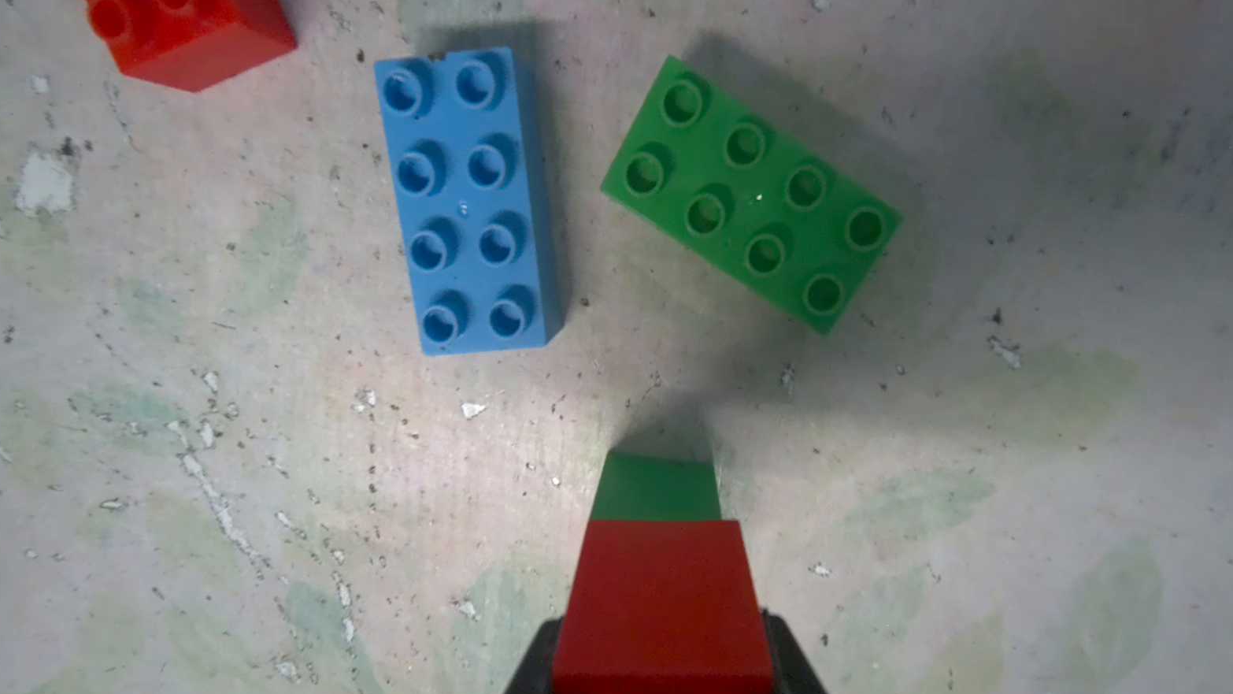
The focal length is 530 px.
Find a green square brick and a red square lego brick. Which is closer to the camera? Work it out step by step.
Green square brick: at (655, 489), depth ~ 14.1 cm
Red square lego brick: at (661, 601), depth ~ 8.5 cm
Comparison: 8.5 < 14.1
Answer: red square lego brick
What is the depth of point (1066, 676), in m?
0.16
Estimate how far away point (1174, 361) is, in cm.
14.5
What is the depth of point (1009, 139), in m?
0.14
